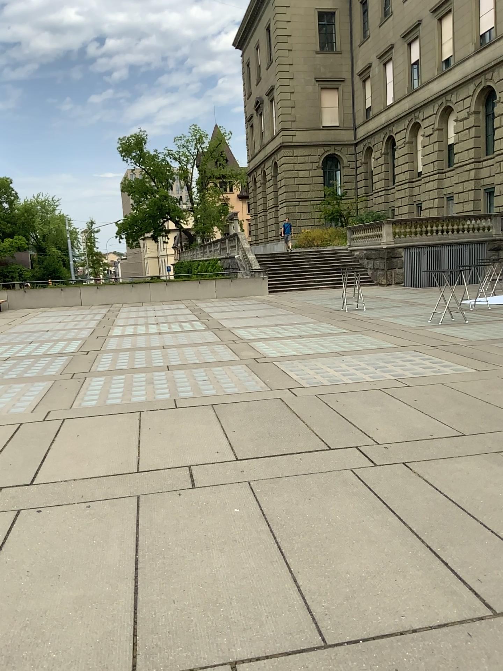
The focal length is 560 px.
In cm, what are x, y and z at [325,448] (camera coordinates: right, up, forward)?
(57, -90, 439)

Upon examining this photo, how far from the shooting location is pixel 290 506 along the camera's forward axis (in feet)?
11.2

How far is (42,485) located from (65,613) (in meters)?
1.57

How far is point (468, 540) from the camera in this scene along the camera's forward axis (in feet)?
9.61

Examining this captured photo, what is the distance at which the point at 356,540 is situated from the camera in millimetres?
2973

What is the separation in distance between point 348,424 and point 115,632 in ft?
9.89

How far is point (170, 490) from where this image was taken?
12.2 ft

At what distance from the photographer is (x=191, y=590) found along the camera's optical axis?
259cm

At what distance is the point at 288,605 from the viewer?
2436mm

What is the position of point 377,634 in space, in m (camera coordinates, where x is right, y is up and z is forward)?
(0.50, -1.20, 2.23)

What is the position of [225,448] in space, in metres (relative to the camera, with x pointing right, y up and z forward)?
(-0.22, -0.92, 4.48)

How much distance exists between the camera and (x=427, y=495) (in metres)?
3.49

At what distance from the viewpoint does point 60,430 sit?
4977 millimetres

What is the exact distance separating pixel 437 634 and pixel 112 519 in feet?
6.36

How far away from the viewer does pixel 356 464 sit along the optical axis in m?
4.05

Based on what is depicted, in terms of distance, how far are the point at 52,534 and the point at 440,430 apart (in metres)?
3.12
